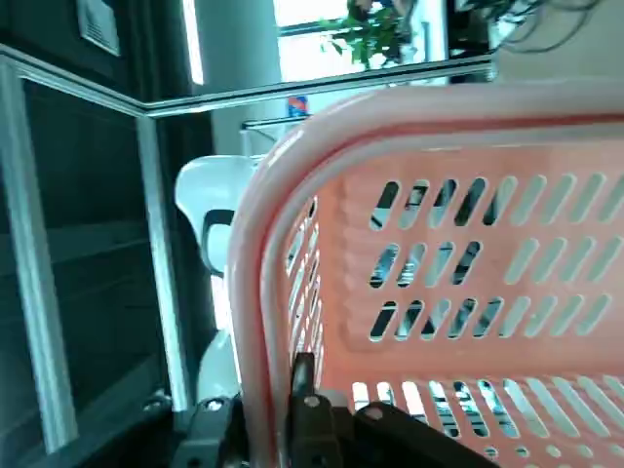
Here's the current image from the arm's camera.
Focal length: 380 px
[INFO] the spot at pixel 333,154 depth: 8.9 cm
[INFO] foreground pick, the spot at pixel 608,349 vs the spot at pixel 293,444: the spot at pixel 293,444
[INFO] depth to the spot at pixel 298,386: 12.3 cm
[INFO] the spot at pixel 333,154 ↔ the spot at pixel 251,448 distance: 6.9 cm
[INFO] distance between the spot at pixel 608,349 and the spot at pixel 128,414: 28.5 cm
[INFO] depth of the spot at pixel 577,224: 22.2 cm
